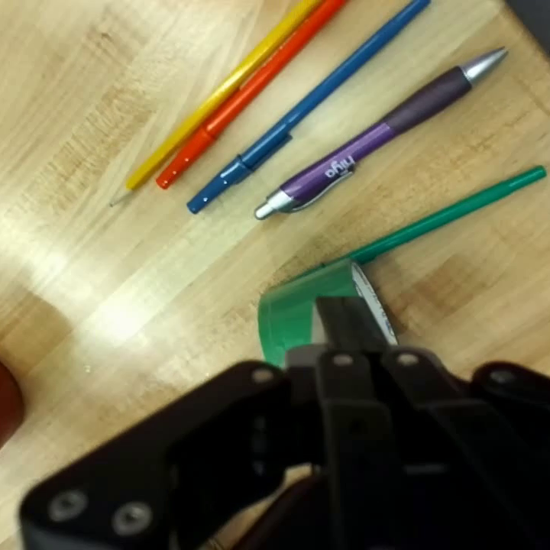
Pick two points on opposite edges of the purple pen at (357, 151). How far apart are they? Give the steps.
Real span ≈ 13.6 cm
Endpoints: (260, 219), (505, 50)
Span in the image = √((505 - 260)² + (219 - 50)²) = 298 px
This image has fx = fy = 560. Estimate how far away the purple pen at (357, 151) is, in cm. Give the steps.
Depth = focal length × real span / span in the image = 560 × 13.6 / 298 = 25.6 cm
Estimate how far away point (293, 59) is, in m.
0.274
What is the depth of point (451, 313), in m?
0.304
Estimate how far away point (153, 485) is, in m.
0.088
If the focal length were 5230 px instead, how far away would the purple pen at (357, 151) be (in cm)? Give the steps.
Depth = focal length × real span / span in the image = 5230 × 13.6 / 298 = 238.7 cm
